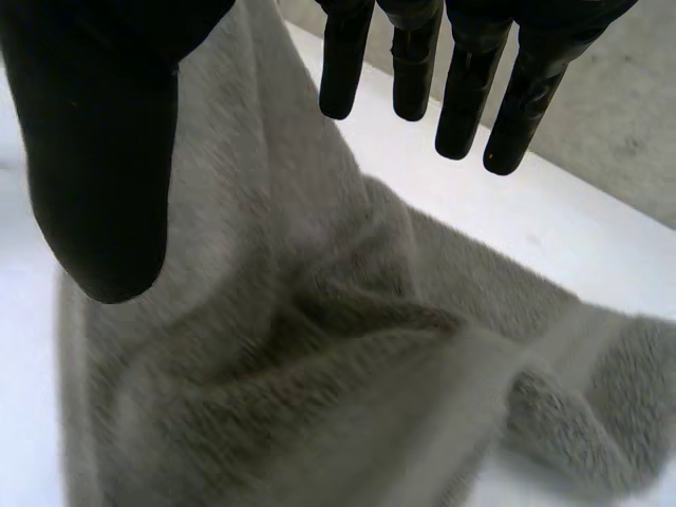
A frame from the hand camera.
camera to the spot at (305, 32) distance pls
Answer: ~87.2 centimetres
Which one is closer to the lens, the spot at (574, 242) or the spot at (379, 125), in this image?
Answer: The spot at (574, 242)
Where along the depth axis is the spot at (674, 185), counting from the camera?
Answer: ~58.2 centimetres
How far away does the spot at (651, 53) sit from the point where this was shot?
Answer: ~55.7 centimetres
